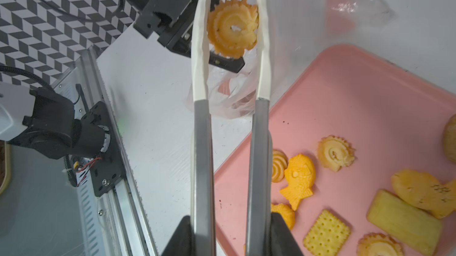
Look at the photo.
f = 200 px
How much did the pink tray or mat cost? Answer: I can't tell its price from the photo.
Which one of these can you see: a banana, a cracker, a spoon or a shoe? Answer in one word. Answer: Cracker
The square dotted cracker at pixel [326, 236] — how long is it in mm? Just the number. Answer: 47
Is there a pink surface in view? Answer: Yes, there is.
